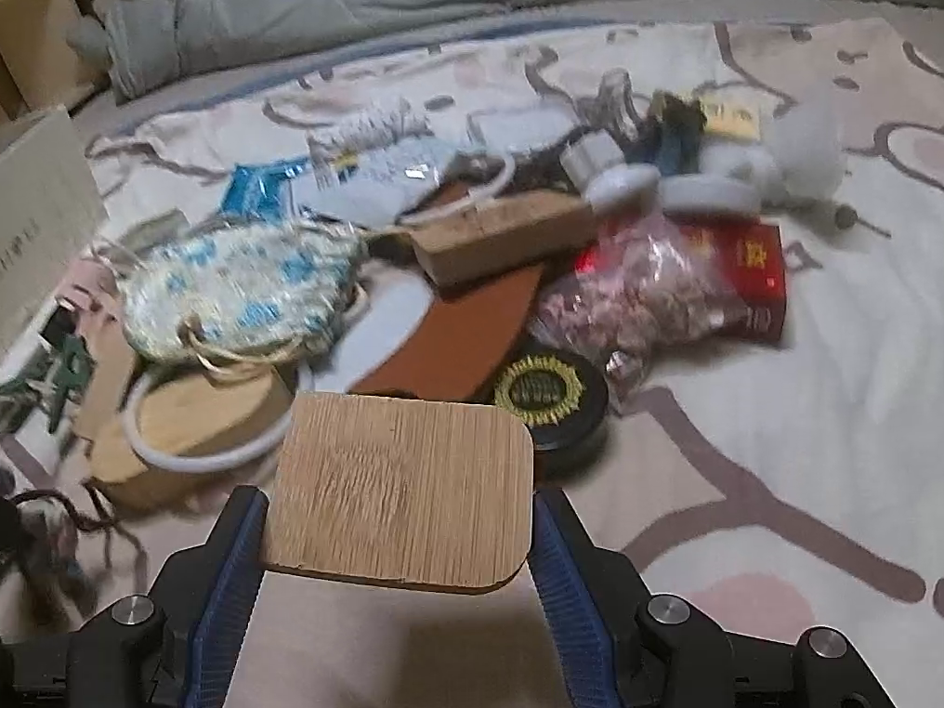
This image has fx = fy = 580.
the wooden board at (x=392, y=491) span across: 0.053 m
